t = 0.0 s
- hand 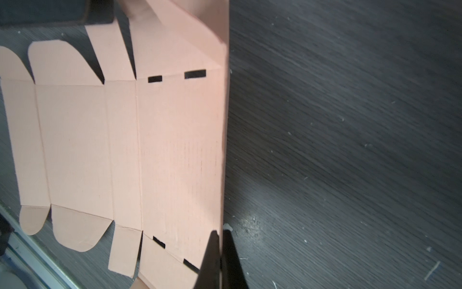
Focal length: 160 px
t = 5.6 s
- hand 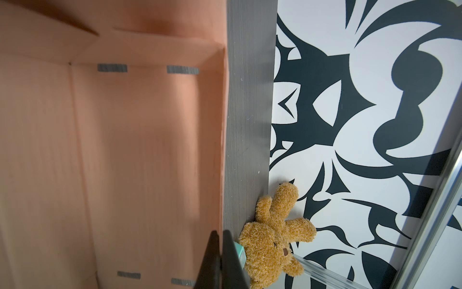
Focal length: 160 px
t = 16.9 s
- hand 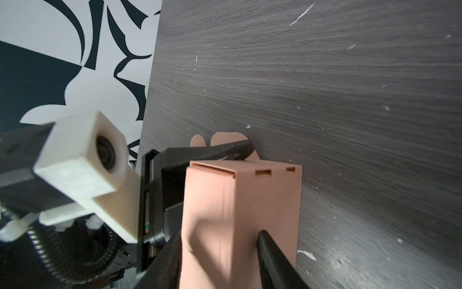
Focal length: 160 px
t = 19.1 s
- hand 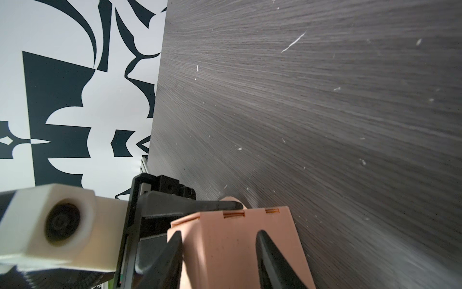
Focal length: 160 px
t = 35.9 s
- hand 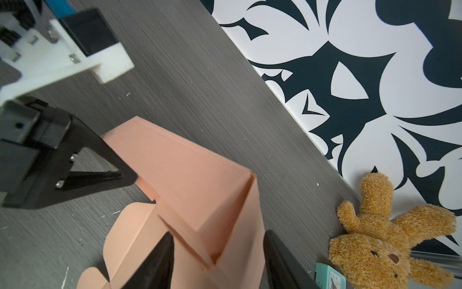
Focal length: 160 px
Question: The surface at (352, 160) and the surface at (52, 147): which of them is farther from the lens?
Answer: the surface at (352, 160)

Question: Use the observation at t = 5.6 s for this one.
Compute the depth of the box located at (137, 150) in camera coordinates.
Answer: about 127 mm

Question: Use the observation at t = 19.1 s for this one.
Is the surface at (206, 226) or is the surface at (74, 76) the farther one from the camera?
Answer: the surface at (74, 76)

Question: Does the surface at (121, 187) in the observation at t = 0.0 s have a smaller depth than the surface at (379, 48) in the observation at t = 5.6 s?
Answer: yes

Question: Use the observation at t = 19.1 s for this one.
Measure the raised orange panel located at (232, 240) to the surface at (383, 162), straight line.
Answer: about 107 mm

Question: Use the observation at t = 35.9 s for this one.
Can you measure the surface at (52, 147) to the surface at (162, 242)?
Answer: about 99 mm

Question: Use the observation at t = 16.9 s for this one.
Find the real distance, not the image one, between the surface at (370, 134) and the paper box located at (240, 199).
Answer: about 112 mm

